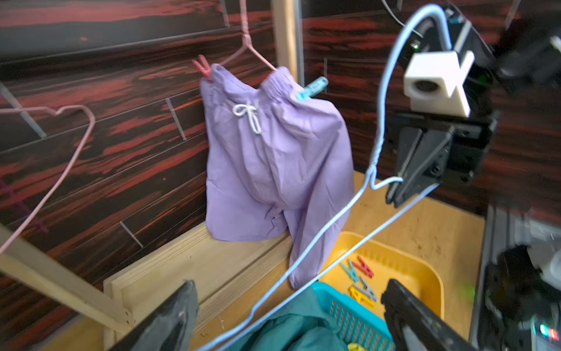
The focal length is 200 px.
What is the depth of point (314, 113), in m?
0.32
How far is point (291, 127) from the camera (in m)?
0.34
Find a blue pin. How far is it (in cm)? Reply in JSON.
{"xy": [314, 88], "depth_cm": 32.6}
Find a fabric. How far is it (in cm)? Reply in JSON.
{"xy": [279, 173], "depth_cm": 39.8}
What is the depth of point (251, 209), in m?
0.61
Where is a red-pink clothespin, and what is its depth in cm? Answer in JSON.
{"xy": [363, 266], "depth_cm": 49.7}
